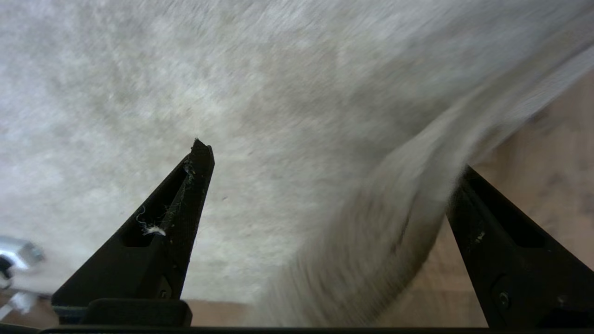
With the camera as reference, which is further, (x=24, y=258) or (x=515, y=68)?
(x=24, y=258)

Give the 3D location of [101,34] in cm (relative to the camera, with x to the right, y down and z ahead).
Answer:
(-19.0, -13.6, 29.1)

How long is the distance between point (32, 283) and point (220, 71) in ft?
2.746

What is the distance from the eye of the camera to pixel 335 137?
0.983 feet

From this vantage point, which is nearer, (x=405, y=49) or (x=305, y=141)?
(x=405, y=49)

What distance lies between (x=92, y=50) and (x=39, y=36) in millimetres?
58

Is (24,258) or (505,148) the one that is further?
(24,258)

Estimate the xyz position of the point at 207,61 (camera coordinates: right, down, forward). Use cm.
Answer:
(-8.4, -10.6, 28.5)

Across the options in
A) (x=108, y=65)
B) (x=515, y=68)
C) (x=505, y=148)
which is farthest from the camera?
(x=108, y=65)

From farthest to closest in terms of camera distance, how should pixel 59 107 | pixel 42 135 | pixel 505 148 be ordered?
pixel 42 135 → pixel 59 107 → pixel 505 148

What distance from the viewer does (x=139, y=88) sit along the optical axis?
319 millimetres

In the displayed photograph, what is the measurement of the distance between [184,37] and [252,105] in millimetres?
87

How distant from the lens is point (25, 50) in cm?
32.0

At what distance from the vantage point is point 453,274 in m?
0.368

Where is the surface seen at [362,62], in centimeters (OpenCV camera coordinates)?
(5.6, -9.4, 25.3)

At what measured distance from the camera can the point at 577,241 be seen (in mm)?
295

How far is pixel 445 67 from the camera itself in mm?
240

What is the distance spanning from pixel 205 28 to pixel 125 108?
145 millimetres

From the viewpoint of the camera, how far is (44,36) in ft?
1.002

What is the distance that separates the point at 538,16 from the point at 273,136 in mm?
233

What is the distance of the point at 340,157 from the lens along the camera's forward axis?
312 millimetres

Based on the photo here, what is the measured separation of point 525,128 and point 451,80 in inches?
2.98

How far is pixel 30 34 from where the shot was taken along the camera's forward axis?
0.307m
